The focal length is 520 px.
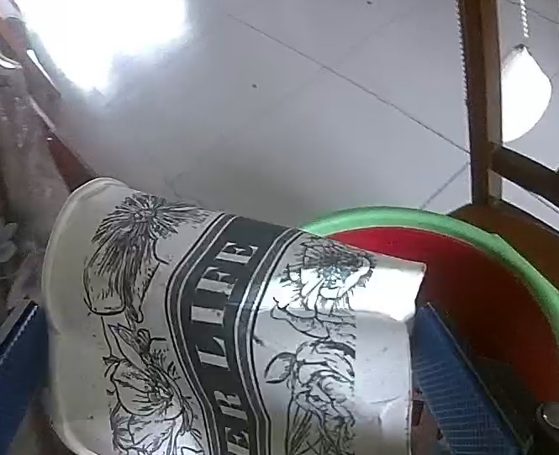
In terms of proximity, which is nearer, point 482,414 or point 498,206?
point 482,414

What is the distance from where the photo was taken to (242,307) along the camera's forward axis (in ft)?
0.327

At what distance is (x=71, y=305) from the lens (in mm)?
108

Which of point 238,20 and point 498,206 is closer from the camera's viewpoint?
point 498,206

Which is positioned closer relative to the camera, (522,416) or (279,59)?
(522,416)

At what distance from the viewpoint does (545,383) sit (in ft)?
0.887

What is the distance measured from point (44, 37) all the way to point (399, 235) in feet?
9.367

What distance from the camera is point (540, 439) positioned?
0.233 feet

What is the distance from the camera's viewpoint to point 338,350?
98mm

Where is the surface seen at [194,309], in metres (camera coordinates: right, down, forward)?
(-0.017, 0.016, 0.101)

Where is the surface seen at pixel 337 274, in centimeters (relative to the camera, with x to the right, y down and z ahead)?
(1.2, 0.9, 10.4)

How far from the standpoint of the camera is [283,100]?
5.020 feet

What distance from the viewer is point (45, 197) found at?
1.223ft

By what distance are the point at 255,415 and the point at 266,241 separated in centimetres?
3.6

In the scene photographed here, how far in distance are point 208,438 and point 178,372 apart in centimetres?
1.7

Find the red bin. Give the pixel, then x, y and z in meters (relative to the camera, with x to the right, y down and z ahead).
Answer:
[523,281], at (0.150, 0.036, 0.293)

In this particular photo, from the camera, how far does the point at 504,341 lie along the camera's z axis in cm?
33.0

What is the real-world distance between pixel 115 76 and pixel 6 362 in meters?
2.091
